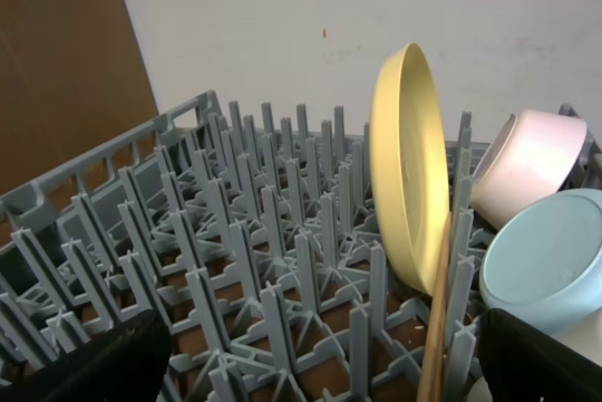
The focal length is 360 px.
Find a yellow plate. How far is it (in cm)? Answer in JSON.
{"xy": [399, 213], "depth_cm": 20.6}
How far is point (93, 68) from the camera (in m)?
0.574
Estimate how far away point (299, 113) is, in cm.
50.8
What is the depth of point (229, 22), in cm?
59.3
